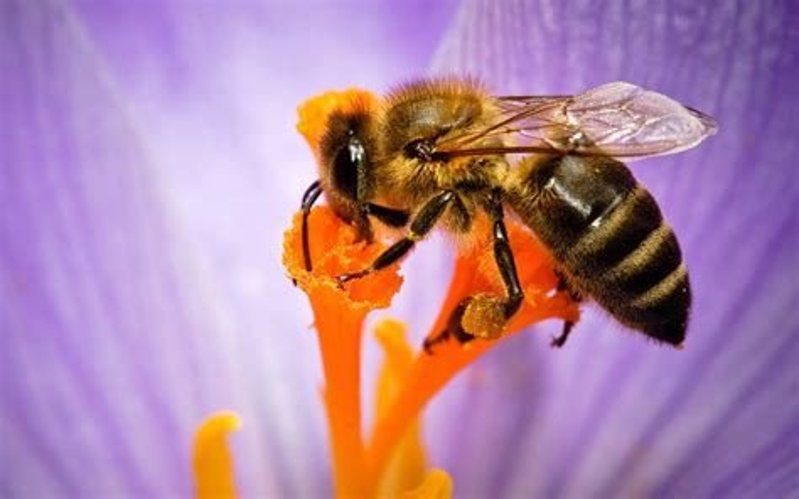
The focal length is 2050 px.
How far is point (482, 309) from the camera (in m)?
0.067
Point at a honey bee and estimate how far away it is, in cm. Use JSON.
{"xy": [521, 177], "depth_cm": 6.6}
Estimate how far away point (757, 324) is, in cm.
7.4
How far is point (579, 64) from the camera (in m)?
0.078
